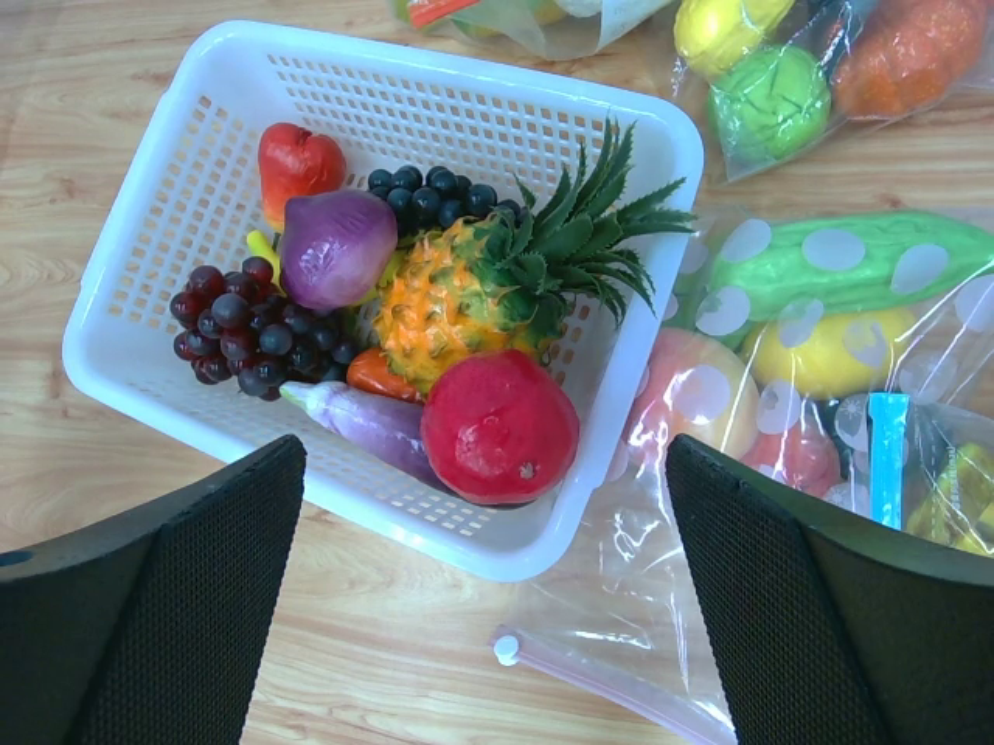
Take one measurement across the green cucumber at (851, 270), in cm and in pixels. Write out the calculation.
Real size ≈ 4.4 cm
Opposite edges: (847, 218), (855, 310)
Apparent size = √((855 − 847)² + (310 − 218)²) = 92 px
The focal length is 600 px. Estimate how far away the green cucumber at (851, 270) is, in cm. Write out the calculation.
Depth = focal length × real size / apparent size = 600 × 4.4 / 92 = 28.7 cm
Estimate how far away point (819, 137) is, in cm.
35.2
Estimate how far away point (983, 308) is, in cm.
27.6
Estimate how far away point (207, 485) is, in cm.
11.0
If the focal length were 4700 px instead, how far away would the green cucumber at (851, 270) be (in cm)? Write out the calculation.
Depth = focal length × real size / apparent size = 4700 × 4.4 / 92 = 224.8 cm
